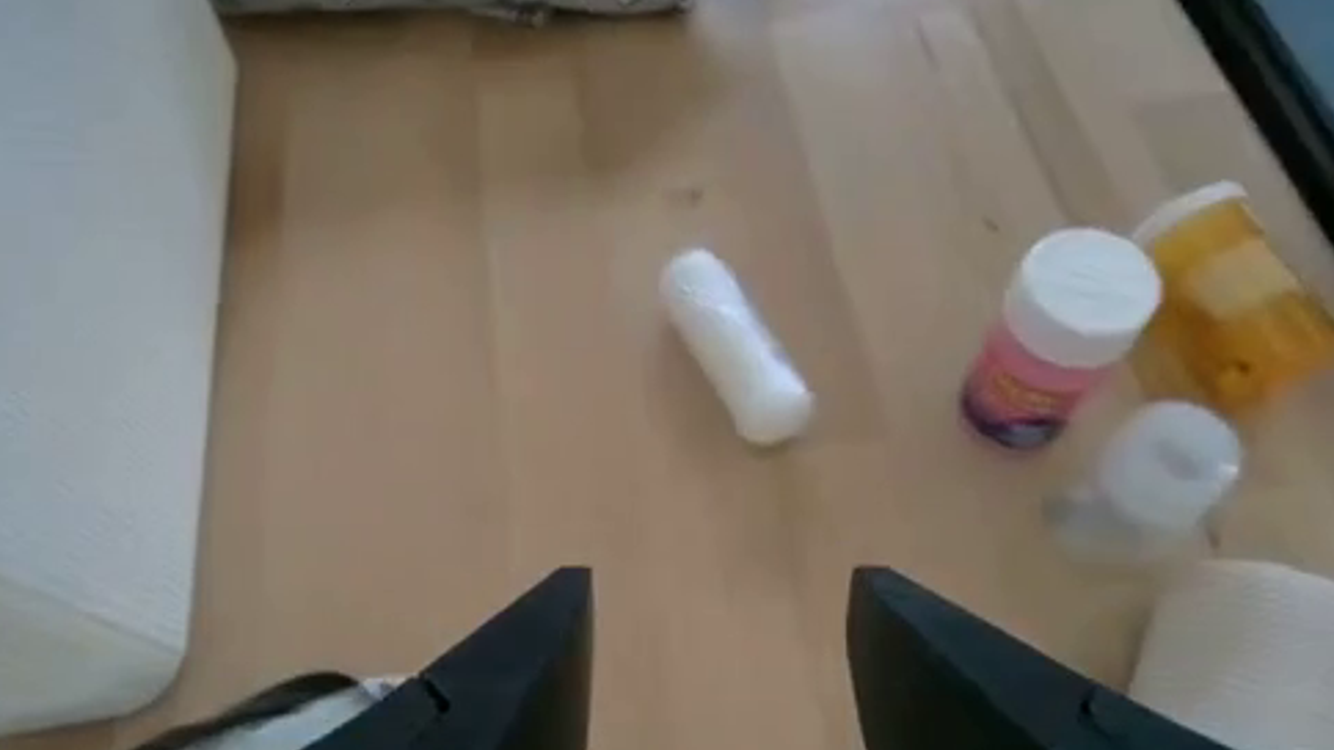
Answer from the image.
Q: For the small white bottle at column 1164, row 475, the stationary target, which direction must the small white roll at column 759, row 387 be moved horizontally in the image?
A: right
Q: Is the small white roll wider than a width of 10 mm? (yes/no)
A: yes
